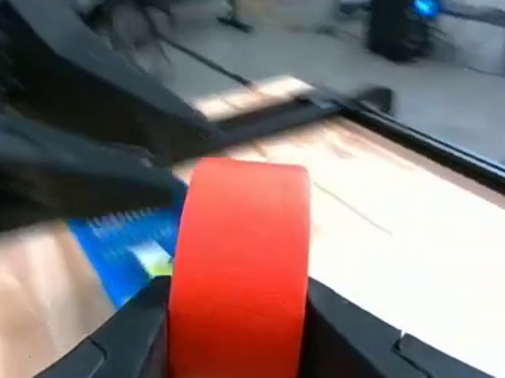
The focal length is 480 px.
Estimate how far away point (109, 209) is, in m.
0.117
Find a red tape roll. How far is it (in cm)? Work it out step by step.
Position in the image: (243, 244)
Edge pixels: (172, 284), (306, 298)
Size in pixels = sqrt((306 - 172)^2 + (298 - 284)^2) = 135 px
Actual size ≈ 2.4 cm
Depth = focal length * actual size / size in pixels = 480 * 2.4 / 135 = 8.5 cm
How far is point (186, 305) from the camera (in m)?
0.088
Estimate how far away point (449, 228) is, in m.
0.447
